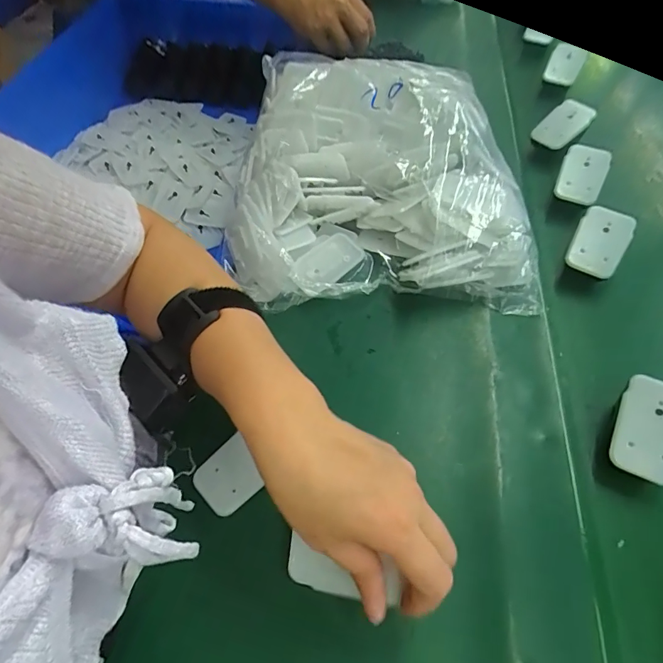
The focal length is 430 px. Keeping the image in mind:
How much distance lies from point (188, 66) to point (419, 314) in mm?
656

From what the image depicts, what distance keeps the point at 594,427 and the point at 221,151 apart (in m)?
0.617

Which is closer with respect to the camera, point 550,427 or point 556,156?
point 550,427

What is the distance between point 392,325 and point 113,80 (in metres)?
0.692

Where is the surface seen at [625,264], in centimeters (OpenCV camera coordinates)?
(29.8, -6.8, 43.8)

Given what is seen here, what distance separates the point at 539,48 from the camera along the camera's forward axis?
19.83 inches

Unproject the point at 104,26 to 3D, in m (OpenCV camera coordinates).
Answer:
(-0.373, -0.501, 0.711)

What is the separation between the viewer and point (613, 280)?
41.1 cm

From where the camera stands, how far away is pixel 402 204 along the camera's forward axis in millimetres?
390

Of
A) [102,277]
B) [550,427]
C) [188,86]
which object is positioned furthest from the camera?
[188,86]

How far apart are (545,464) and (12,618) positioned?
30.1 centimetres

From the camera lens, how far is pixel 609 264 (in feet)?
1.232

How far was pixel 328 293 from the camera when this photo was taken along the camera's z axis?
1.280ft

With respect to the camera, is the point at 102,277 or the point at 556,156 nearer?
the point at 102,277

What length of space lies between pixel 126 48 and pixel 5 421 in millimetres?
790

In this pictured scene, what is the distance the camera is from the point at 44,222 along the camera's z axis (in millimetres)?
229

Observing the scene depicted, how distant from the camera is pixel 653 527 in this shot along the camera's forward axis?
288mm

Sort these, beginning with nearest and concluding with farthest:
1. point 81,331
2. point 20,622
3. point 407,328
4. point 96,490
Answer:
point 20,622
point 96,490
point 81,331
point 407,328

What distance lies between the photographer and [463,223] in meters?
0.370

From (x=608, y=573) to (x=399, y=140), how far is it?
0.388 meters

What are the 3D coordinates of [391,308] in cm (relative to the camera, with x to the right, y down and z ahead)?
(5.4, -2.1, 39.2)

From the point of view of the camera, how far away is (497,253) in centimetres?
37.4

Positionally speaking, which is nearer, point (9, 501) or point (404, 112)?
point (9, 501)
